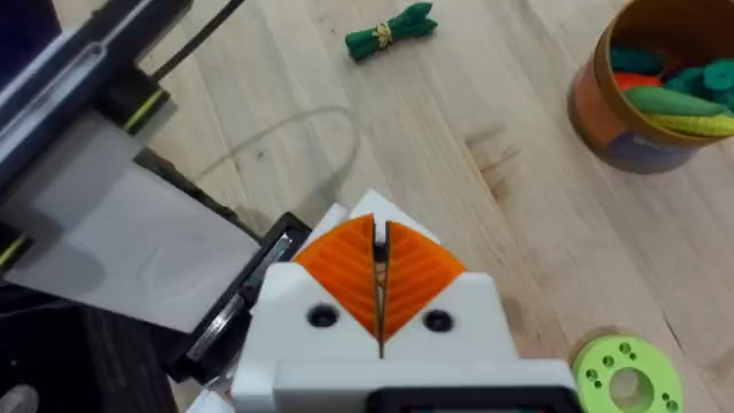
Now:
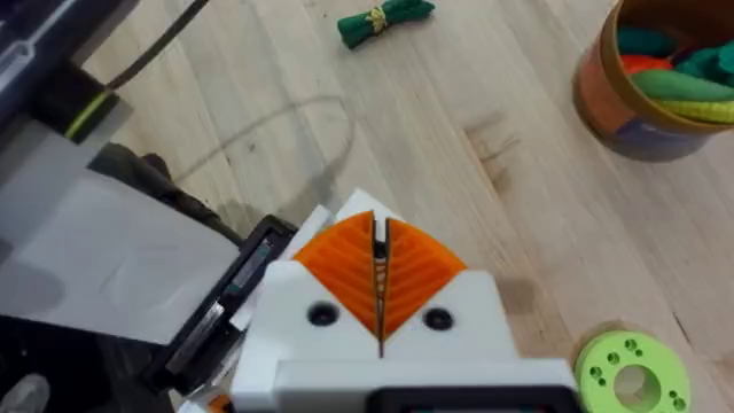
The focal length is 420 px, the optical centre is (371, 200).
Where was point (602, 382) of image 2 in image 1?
[598, 384]
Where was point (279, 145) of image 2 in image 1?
[286, 152]
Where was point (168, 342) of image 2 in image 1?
[191, 330]
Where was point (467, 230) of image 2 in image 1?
[467, 236]
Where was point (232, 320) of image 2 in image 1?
[251, 311]
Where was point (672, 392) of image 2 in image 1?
[665, 395]
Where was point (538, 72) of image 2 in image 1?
[535, 88]
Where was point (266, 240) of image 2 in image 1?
[285, 235]
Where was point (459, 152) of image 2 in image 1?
[460, 161]
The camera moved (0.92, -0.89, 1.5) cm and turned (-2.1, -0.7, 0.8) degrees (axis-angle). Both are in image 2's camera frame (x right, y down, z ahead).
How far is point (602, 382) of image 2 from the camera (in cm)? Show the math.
In image 1: (598, 384)
Lens distortion: small
Without the rotation = (598, 384) rotated by (2.1, 0.7, -0.8) degrees = (604, 364)
Disparity in y = 364 − 382 = -18 px
Pixels from centre = 364 − 200 = 164 px
Depth = (focal length × move down − pixels from centre × move ahead) / disparity = (420 × (-0.89) − 164 × 1.5) / (-18) = (-373.8 − 246) / (-18) = -619.8 / (-18) = 34.4 cm
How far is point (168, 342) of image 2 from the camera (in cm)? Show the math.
In image 1: (191, 330)
Lens distortion: small
Without the rotation = (191, 330) rotated by (2.1, 0.7, -0.8) degrees = (201, 315)
Disparity in x = 201 − 168 = 33 px
Pixels from centre = 201 − 371 = -170 px
Depth = (focal length × move right − pixels from centre × move ahead) / disparity = (420 × 0.92 − (-170) × 1.5) / 33 = (386.4 − (-255)) / 33 = 641.4 / 33 = 19.4 cm
